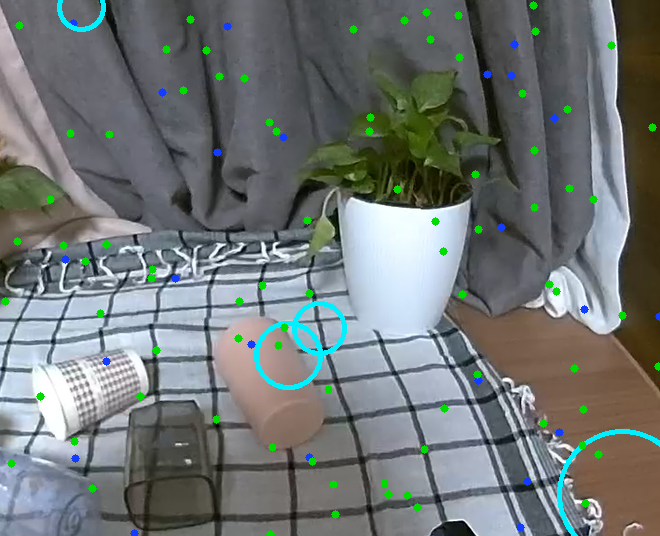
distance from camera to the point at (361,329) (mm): 627
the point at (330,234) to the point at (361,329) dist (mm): 120
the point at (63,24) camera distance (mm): 552
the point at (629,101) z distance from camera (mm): 570
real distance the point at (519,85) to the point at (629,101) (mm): 149
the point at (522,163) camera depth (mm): 585
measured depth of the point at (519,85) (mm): 545
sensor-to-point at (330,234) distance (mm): 568
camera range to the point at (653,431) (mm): 499
